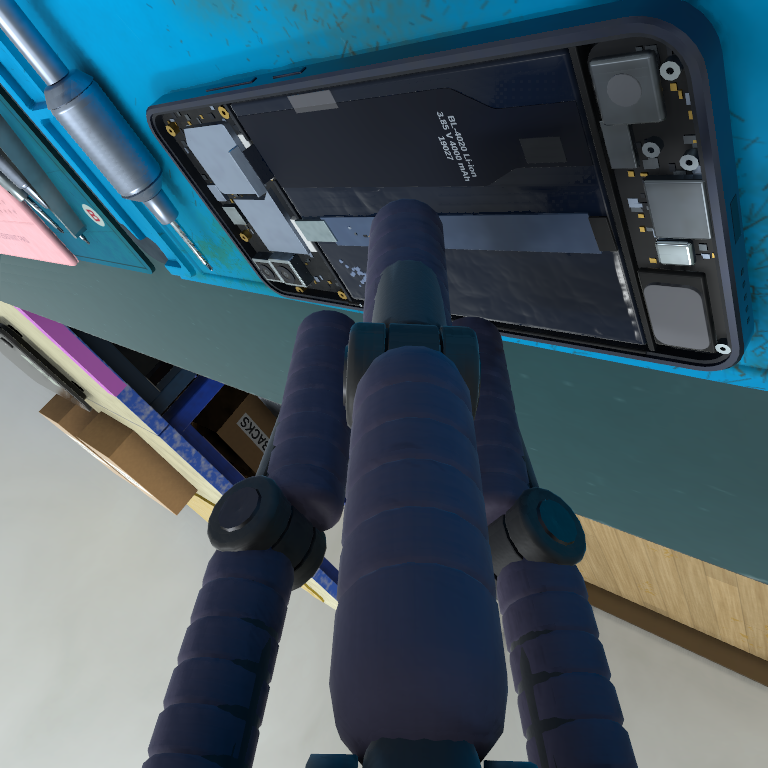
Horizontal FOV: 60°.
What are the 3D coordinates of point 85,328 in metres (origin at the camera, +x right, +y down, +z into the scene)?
(-0.247, -0.046, 0.552)

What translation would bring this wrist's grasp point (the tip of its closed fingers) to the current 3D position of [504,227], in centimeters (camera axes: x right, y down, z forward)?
(2.1, -2.3, 0.6)

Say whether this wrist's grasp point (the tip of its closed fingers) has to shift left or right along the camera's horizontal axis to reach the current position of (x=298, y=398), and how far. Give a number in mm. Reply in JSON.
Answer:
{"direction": "left", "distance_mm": 19}

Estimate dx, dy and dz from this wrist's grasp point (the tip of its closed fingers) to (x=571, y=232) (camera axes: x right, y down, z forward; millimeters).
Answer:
(32, -20, -3)

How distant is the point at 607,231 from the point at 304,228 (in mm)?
90

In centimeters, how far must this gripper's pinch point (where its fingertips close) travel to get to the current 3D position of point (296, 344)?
2.2

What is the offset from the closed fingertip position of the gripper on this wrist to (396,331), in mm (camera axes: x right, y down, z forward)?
(-2, 2, -48)

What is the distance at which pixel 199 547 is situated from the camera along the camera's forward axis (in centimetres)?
154.1

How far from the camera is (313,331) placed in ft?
0.443

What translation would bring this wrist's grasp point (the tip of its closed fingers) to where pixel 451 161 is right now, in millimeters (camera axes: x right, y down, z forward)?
(10, -35, 1)

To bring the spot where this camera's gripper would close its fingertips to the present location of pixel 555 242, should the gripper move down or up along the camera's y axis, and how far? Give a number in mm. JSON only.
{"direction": "up", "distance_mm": 19}

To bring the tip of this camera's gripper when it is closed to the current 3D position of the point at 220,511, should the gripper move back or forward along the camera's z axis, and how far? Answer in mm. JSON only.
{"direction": "back", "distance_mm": 23}

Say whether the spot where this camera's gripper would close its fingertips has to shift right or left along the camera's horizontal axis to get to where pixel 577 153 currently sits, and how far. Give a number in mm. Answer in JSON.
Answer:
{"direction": "right", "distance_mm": 29}

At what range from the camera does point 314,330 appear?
0.135 m

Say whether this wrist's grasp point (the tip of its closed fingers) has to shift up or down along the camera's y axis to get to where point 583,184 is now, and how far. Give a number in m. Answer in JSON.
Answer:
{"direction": "up", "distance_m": 0.026}

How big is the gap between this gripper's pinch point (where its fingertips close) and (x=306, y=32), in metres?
0.067

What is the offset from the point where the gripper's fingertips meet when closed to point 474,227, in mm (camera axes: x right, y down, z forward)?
(16, -25, 12)

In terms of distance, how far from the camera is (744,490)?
0.181 metres
